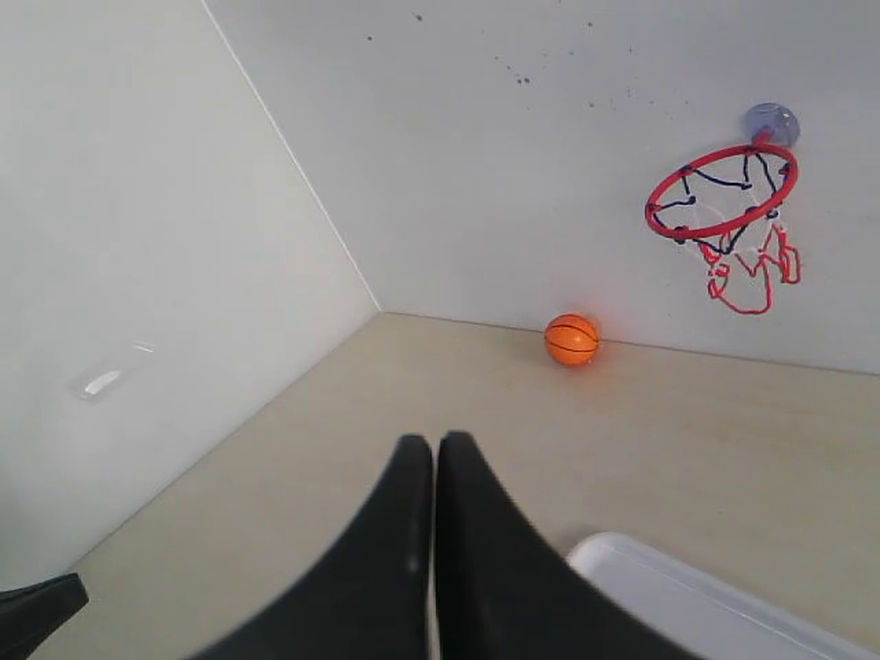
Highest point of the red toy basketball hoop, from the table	24.4 centimetres
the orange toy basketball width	5.8 centimetres
